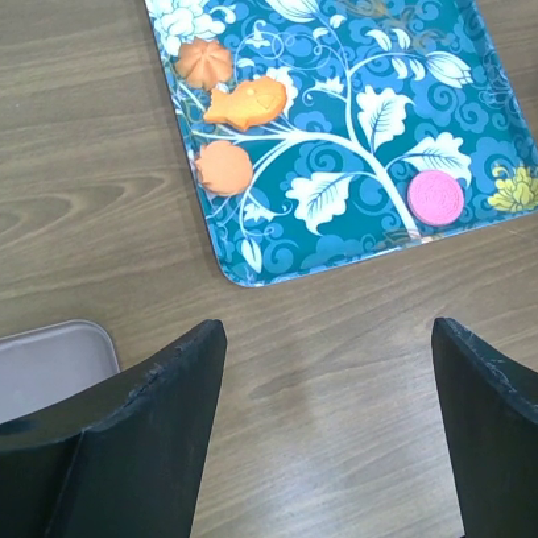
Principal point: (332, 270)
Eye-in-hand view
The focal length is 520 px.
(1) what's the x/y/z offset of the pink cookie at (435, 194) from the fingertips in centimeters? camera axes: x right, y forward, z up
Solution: (8.0, 24.0, 7.5)
